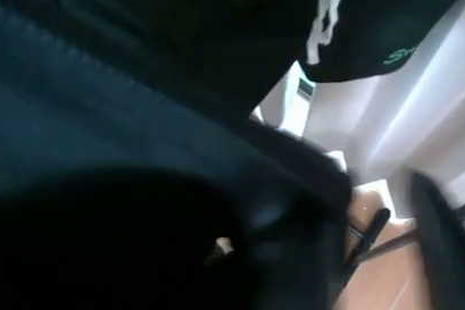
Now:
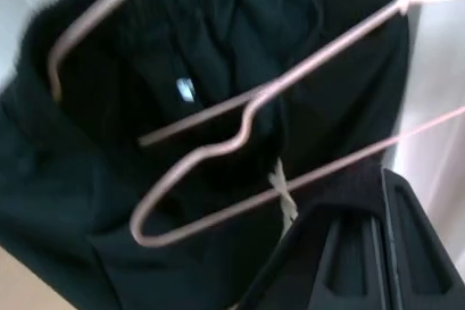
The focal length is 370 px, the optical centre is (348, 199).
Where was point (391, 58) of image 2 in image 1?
out of view
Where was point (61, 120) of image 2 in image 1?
out of view
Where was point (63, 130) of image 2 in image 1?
out of view
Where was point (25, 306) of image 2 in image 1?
out of view
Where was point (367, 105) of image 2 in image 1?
out of view
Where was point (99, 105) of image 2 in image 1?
out of view
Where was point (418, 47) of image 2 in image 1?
out of view
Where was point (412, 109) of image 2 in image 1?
out of view
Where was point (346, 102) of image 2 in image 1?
out of view
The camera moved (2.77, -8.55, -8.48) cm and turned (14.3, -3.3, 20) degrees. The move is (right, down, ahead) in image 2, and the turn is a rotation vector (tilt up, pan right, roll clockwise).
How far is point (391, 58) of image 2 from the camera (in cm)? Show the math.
Match in image 1: out of view, so can't triangulate
Depth ~ 46.7 cm
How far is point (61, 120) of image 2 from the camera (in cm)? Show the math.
Match in image 1: out of view, so can't triangulate
Depth ~ 24.5 cm
